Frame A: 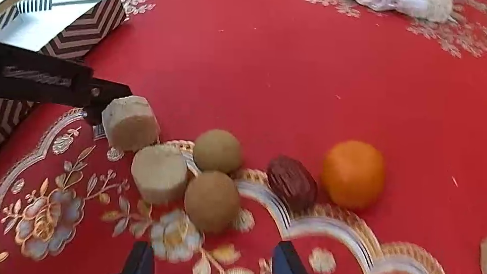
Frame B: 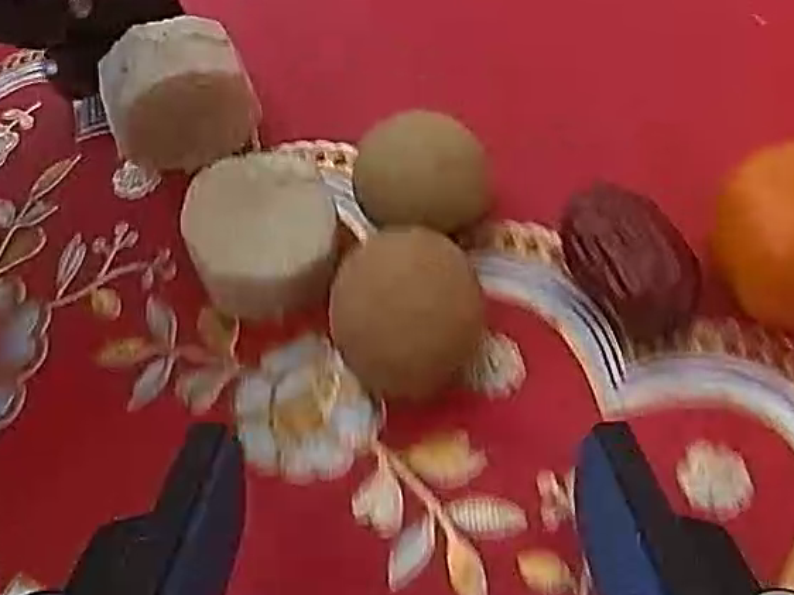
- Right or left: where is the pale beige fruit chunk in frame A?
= left
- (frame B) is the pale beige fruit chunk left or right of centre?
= left
